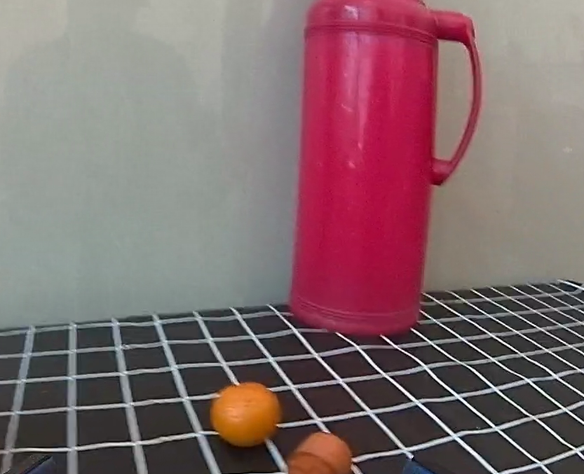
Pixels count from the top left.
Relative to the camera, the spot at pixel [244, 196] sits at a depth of 53.8 centimeters.
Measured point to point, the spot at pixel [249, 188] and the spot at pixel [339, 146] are 12.0 centimeters apart.
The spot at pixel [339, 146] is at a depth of 46.1 centimeters.
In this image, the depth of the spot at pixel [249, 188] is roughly 53.9 centimeters.
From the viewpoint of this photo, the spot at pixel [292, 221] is 56.2 centimeters away.
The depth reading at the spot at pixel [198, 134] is 50.9 centimeters.
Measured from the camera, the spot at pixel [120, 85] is 47.3 centimeters away.
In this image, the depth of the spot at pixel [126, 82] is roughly 47.4 centimeters.
